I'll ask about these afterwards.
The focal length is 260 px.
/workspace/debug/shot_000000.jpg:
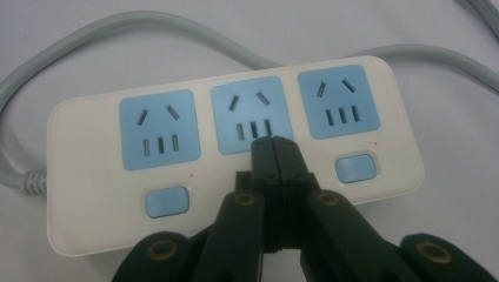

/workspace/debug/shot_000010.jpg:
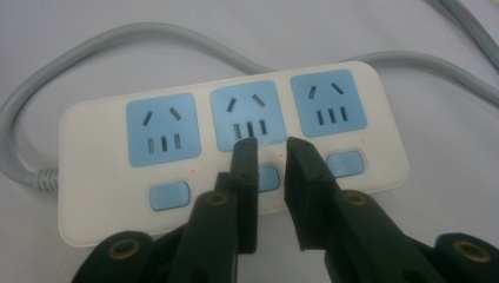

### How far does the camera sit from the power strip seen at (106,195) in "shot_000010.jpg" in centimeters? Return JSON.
{"estimate_cm": 11.4}

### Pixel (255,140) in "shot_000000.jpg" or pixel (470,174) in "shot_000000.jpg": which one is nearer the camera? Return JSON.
{"estimate": "pixel (255,140) in \"shot_000000.jpg\""}

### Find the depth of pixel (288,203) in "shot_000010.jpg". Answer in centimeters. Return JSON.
{"estimate_cm": 9.0}

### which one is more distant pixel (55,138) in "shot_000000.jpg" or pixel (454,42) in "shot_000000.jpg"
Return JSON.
{"estimate": "pixel (454,42) in \"shot_000000.jpg\""}

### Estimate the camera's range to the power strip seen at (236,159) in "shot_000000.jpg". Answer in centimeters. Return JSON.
{"estimate_cm": 11.1}

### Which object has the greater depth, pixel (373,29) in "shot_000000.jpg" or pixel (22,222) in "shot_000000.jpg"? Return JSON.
{"estimate": "pixel (373,29) in \"shot_000000.jpg\""}

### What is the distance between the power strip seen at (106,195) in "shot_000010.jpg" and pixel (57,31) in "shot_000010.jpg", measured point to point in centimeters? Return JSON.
{"estimate_cm": 12.8}

